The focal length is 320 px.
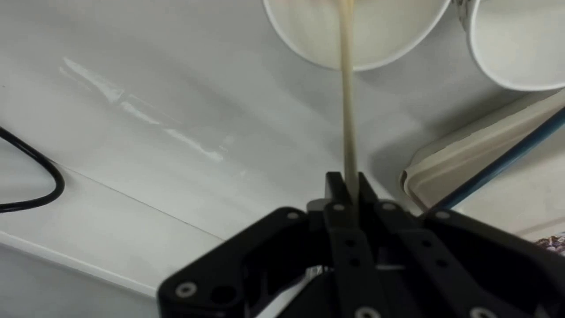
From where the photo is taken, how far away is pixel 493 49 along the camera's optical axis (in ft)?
0.614

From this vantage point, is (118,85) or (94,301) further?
(94,301)

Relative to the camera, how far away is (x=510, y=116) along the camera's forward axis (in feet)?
0.859

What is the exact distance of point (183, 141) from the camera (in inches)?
14.47

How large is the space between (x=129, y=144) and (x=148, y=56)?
122 millimetres

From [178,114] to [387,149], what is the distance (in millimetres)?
225

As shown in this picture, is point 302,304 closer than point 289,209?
Yes

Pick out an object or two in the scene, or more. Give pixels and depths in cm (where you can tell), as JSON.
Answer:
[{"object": "thin pale stick", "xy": [347, 110], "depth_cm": 16.2}, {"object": "blue rod", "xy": [503, 160], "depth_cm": 21.7}, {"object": "black cable", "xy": [46, 164]}, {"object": "beige tray", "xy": [446, 153], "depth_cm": 28.6}, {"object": "white cup", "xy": [309, 37], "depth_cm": 17.9}]

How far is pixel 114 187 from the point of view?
1.407 feet

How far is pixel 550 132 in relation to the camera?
0.215m

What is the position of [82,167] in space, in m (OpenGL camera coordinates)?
(-0.255, -0.009, -0.409)

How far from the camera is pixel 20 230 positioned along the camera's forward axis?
1.131 ft

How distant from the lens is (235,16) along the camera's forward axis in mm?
271

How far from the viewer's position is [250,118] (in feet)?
1.108

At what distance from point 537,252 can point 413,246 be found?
4.0 centimetres

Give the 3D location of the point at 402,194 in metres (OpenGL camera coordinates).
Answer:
(0.141, -0.042, -0.387)

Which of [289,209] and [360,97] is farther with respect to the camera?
[360,97]

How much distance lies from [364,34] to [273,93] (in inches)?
5.28
